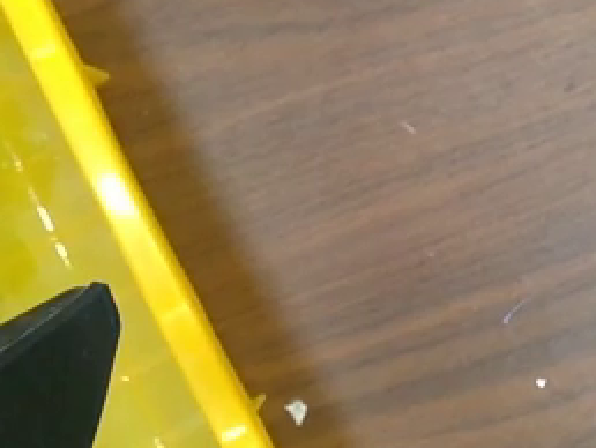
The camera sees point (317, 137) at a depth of 32.6 centimeters.
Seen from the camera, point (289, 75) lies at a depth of 32.6 centimeters.
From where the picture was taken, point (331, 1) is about 32.3 centimeters away.
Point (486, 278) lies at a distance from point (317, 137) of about 7.9 centimeters.
